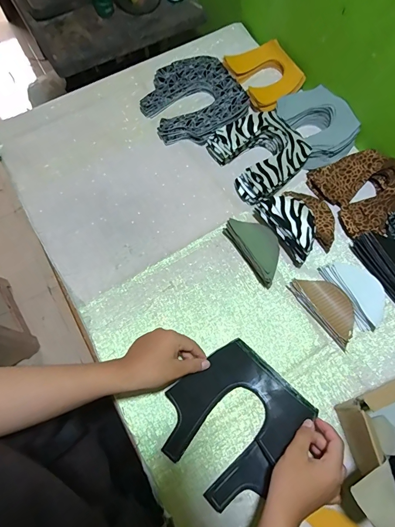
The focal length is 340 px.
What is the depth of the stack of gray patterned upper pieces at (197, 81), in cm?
68.0
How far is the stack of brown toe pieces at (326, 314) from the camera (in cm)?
53.4
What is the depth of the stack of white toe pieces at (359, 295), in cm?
53.8
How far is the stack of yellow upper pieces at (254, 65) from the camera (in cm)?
69.9
